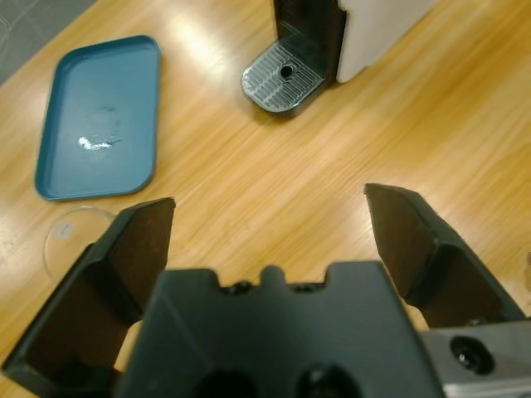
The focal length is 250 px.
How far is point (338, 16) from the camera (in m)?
0.216
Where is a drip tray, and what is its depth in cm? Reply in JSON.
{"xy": [277, 80], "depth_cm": 29.3}
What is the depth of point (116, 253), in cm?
7.7
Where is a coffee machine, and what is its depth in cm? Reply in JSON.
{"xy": [330, 39], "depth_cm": 23.7}
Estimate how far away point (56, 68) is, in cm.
36.1
